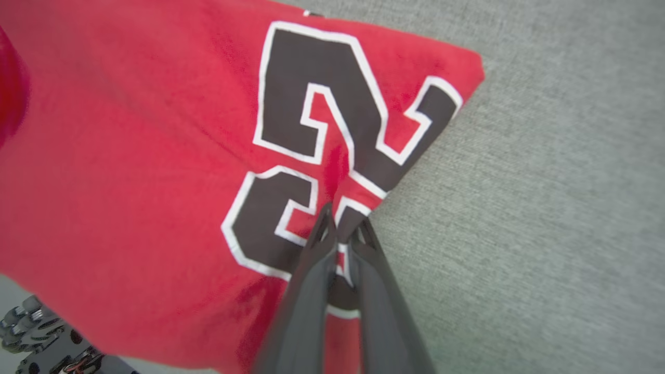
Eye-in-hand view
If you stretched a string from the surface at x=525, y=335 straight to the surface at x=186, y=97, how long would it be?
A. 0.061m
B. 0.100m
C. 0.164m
C.
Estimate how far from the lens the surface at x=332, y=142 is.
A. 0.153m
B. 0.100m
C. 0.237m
B.
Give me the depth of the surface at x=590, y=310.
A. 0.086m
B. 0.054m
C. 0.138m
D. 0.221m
A.
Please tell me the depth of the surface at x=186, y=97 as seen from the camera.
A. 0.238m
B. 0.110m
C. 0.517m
B.
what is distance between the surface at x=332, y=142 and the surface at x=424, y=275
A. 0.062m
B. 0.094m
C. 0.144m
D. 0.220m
A.
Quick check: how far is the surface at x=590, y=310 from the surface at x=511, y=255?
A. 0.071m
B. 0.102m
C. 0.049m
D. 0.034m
D.
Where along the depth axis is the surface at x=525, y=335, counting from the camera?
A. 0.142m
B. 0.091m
B.
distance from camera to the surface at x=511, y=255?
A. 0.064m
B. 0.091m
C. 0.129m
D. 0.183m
B.
